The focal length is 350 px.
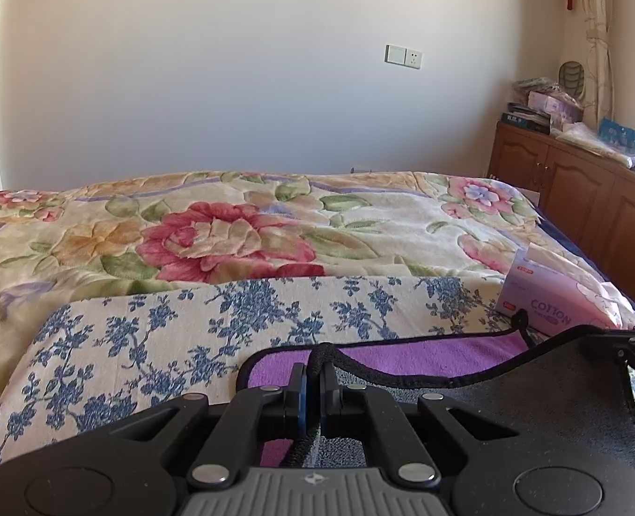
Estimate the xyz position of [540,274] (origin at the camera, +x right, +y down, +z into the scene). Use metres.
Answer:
(0.248, 0.013, 0.331)

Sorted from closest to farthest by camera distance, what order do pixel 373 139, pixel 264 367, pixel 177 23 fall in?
pixel 264 367, pixel 177 23, pixel 373 139

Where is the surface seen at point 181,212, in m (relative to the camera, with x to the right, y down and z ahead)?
(-0.238, -0.083, 0.578)

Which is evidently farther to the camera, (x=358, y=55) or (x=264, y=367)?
(x=358, y=55)

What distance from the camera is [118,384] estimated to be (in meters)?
0.227

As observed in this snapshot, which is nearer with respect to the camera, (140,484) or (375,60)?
(140,484)

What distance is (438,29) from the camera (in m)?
1.311

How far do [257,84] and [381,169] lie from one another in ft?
2.251

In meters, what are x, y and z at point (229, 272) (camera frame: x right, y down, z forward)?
(-0.110, 0.017, 0.426)

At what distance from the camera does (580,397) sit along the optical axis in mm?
176

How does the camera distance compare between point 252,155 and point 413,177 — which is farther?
point 252,155

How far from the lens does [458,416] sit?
82mm

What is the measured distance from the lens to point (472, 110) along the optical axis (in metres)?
1.523

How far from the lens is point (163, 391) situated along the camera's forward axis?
8.98 inches

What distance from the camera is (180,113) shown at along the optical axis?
1.294 m

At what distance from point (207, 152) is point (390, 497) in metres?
1.516

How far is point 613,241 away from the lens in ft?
3.096

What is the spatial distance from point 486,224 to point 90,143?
1.536 metres

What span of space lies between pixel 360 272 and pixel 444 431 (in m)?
0.356

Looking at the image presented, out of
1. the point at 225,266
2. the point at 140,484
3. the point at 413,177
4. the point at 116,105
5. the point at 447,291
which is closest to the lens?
the point at 140,484

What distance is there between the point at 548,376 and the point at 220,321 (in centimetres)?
28.2

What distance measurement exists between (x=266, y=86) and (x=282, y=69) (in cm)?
9.9

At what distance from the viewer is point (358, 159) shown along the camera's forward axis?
1551 mm
